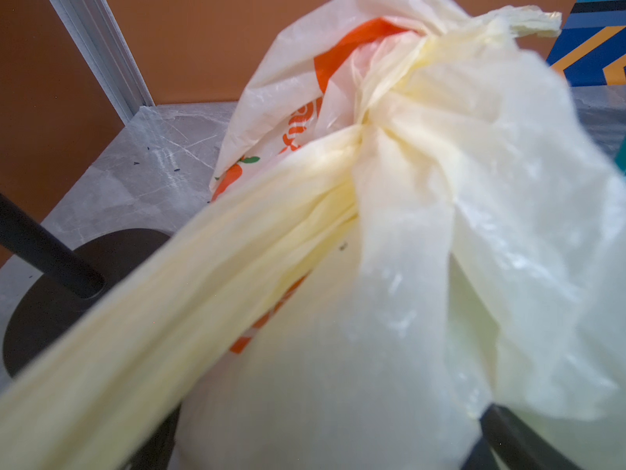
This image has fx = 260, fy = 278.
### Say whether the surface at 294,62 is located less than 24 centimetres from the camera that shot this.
yes

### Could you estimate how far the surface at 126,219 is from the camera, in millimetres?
Roughly 246 millimetres.

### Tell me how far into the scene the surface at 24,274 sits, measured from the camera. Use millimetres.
Approximately 215 millimetres.

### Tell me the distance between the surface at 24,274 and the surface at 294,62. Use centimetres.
About 26.6 centimetres apart.

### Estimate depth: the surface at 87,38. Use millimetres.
Roughly 345 millimetres from the viewpoint.

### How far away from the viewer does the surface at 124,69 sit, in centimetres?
The camera is 37.3 centimetres from the surface at 124,69.

